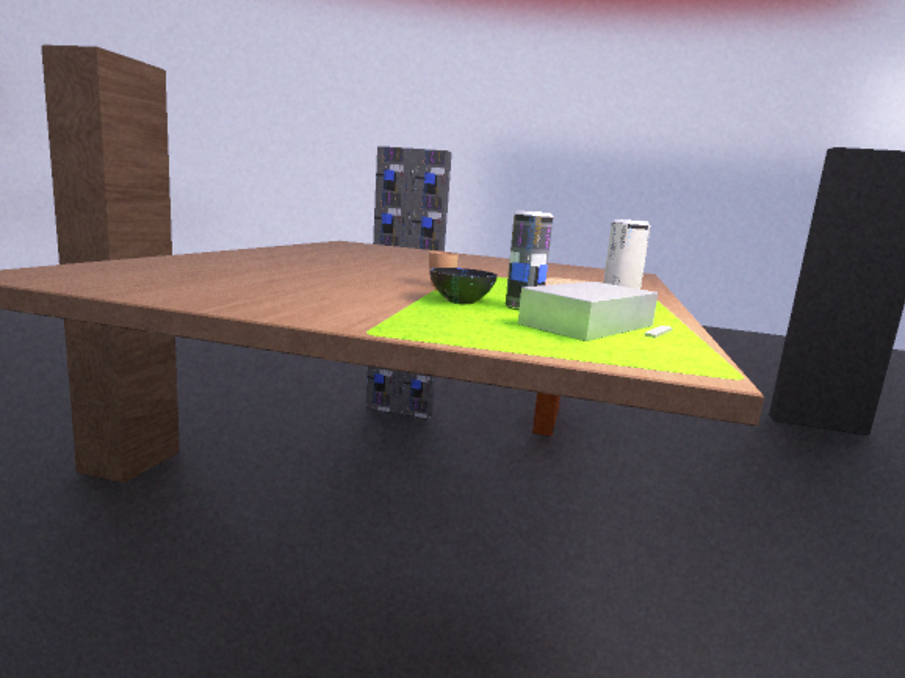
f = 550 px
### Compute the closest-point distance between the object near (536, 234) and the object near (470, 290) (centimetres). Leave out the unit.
1.5

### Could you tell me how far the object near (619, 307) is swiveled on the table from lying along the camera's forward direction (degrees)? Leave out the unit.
43

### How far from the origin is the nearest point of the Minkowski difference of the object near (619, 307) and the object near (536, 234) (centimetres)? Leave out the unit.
3.7

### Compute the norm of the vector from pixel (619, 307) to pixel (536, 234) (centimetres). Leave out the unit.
15.7

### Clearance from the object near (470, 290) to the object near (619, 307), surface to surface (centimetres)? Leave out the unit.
8.9

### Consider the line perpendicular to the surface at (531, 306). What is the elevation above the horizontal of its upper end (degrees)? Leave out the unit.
0

